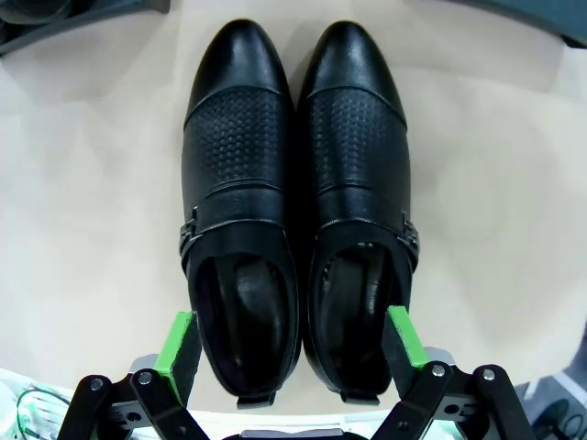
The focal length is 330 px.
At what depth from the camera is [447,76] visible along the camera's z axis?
25.5 centimetres

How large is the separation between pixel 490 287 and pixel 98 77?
1.388ft

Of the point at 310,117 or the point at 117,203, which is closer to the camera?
the point at 310,117

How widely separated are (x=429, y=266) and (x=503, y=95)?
182mm

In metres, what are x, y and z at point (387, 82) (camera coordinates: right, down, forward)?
(0.070, -0.105, 0.223)

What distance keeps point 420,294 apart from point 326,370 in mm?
138

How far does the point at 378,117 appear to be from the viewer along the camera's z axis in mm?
212

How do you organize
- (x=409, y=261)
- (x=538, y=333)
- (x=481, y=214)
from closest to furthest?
(x=409, y=261)
(x=481, y=214)
(x=538, y=333)

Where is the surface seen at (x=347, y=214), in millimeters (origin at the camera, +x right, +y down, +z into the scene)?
(29, -6, 179)

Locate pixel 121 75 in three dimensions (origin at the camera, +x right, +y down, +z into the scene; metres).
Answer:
(-0.151, -0.132, 0.246)

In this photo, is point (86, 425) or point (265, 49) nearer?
point (86, 425)

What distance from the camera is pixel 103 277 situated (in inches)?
10.77

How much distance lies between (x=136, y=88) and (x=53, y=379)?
0.340 meters

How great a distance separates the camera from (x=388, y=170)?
0.204 m

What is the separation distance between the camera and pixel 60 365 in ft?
0.946

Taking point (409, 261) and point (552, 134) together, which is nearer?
point (409, 261)

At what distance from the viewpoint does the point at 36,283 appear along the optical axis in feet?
0.895

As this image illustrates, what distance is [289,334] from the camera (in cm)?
18.8

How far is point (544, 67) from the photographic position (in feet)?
0.833

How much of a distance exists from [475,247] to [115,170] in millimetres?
334

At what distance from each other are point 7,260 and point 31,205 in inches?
3.11

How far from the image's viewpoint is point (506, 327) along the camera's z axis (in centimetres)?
29.6

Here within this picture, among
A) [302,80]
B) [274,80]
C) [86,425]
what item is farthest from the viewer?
[302,80]
